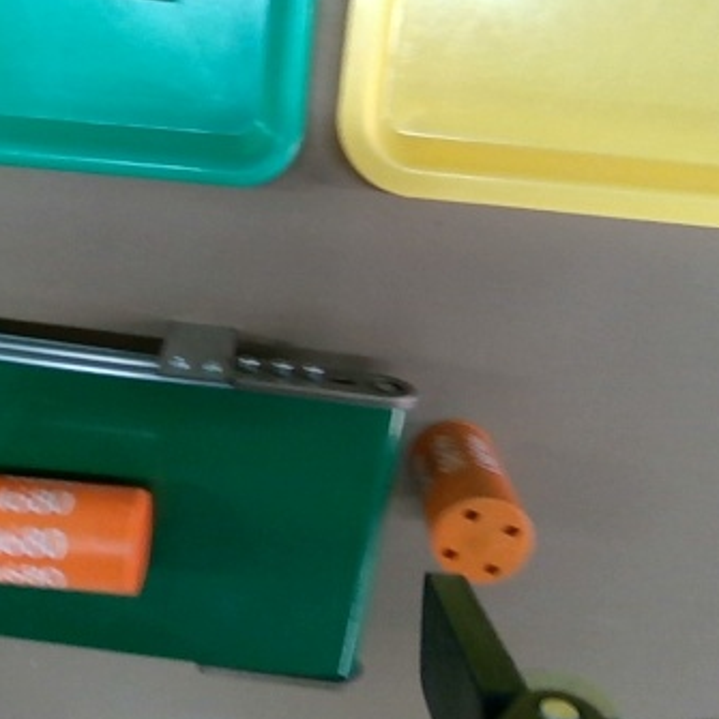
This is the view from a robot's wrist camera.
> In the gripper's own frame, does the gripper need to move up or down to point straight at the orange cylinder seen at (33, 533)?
Down
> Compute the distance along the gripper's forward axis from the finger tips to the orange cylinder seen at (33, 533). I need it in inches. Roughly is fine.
8 inches
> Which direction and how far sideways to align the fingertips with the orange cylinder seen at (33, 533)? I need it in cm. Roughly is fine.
Left by 8 centimetres
